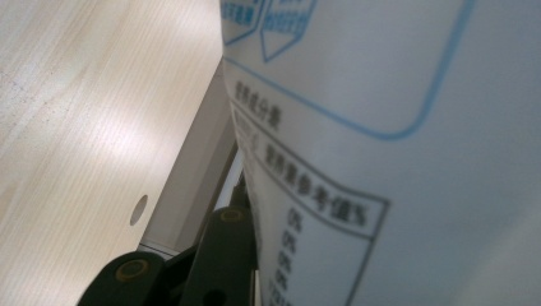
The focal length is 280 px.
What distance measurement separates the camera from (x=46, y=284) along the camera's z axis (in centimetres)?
25.9

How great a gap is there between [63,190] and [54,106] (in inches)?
3.23

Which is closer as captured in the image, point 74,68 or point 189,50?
point 74,68

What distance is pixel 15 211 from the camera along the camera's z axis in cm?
18.0

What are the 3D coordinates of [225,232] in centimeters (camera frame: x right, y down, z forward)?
(-1.3, 2.3, 8.0)

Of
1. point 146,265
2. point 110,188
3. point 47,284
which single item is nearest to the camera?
point 146,265

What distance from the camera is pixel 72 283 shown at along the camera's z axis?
312 mm

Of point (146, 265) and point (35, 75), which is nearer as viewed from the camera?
point (146, 265)

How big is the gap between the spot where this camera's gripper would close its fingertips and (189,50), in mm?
322

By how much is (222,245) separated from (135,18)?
0.222 meters

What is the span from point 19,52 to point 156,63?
163mm

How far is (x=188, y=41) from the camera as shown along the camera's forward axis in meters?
0.358

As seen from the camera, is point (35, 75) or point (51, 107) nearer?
point (35, 75)

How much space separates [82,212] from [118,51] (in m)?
0.159

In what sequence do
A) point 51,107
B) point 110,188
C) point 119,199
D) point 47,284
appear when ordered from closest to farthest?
1. point 51,107
2. point 47,284
3. point 110,188
4. point 119,199

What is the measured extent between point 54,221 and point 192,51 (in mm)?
266

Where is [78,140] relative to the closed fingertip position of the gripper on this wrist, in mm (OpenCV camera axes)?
(-158, -16, 103)

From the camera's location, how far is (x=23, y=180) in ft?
0.574

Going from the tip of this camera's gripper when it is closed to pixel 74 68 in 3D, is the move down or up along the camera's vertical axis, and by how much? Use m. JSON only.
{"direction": "up", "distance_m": 0.062}

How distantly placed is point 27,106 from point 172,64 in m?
0.203

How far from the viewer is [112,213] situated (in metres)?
0.346

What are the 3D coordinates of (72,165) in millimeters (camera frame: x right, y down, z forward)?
(-157, 10, 219)

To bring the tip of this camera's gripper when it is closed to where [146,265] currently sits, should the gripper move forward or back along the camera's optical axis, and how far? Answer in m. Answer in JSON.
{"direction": "back", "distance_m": 0.041}

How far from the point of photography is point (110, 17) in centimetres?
19.3

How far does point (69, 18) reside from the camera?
0.522 feet

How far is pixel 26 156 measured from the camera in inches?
6.64

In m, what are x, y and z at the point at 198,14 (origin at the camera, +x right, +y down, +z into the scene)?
(-0.091, -0.176, 0.351)
